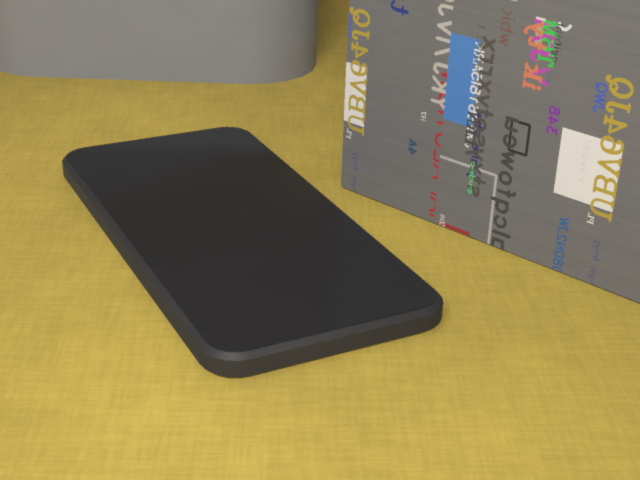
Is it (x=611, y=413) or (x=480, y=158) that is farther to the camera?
(x=480, y=158)

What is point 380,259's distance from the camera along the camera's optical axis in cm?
33.2

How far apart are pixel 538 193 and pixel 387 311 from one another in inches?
2.73

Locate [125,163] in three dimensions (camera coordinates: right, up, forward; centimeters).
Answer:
(-6.9, 2.7, 39.0)

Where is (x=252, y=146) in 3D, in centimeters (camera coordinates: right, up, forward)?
(-2.5, 3.5, 40.8)

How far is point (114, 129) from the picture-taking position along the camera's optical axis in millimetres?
441

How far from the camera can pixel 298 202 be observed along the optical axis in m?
0.366

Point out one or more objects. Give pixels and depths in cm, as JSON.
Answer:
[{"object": "phone", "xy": [246, 252], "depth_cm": 33.3}]

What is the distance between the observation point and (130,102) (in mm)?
469

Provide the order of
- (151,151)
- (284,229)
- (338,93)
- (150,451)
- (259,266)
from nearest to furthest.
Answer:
1. (150,451)
2. (259,266)
3. (284,229)
4. (151,151)
5. (338,93)

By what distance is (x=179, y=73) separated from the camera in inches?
19.41

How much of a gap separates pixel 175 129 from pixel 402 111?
11.5 cm

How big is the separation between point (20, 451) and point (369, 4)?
0.184 m

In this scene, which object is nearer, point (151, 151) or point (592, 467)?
point (592, 467)

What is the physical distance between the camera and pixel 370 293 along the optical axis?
0.314 metres

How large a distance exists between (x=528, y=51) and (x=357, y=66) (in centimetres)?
6.8

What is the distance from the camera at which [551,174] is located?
335 millimetres

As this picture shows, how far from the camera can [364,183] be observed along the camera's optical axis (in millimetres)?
389
